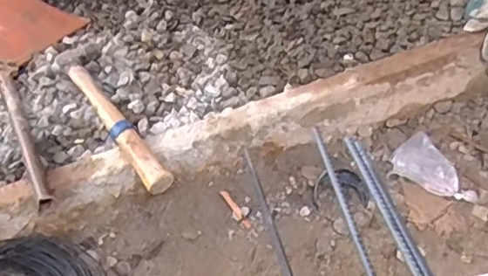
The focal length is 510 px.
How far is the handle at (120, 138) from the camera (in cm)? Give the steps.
Opposite edges: (67, 69), (166, 190)
True size ~ 24.0 cm
Apparent size = sqrt((166 - 67)**2 + (190 - 69)**2) = 156 px
Depth = focal length * true size / apparent size = 510 * 24.0 / 156 = 78.5 cm
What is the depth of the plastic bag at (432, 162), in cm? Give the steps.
Opposite edges: (390, 161), (476, 193)
True size ~ 14.3 cm
Apparent size = sqrt((476 - 390)**2 + (193 - 161)**2) = 92 px
Depth = focal length * true size / apparent size = 510 * 14.3 / 92 = 79.3 cm
